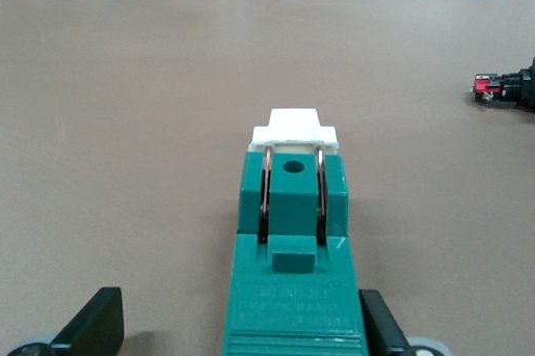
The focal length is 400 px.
<question>How far must I translate sideways so my jaws align with the lever at [293, 132], in centimetres?</question>
<answer>Right 2.3 centimeters.</answer>
<question>Quick check: fingertips to the lever at [293, 132], along the approach axis, how far, in centimetres?</question>
<answer>2.4 centimeters.</answer>
<question>How big a vertical shift, in the end effector's frame, aims the gripper at the lever at [293, 132], in centimetres?</question>
<answer>Up 7.3 centimeters.</answer>
